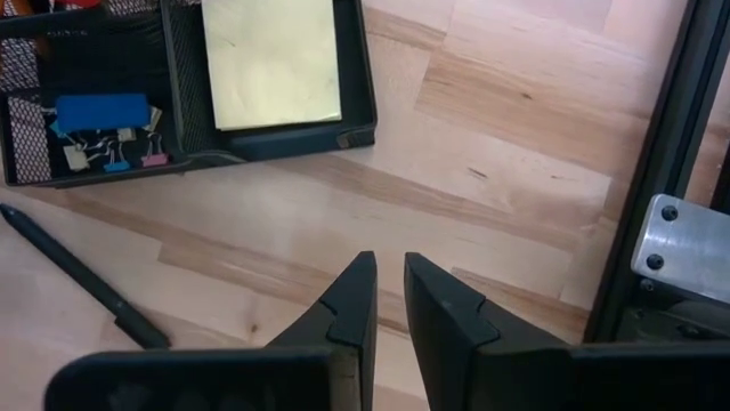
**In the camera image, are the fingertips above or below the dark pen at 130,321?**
The fingertips appear above the dark pen at 130,321 in the camera image.

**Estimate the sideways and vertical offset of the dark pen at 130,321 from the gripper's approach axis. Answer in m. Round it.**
You'd move 0.16 meters to the left and 0.10 meters down.

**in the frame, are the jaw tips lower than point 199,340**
No.

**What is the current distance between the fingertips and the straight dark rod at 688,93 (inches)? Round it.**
roughly 10 inches

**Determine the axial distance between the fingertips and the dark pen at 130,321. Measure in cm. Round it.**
10 centimeters in the pointing direction.

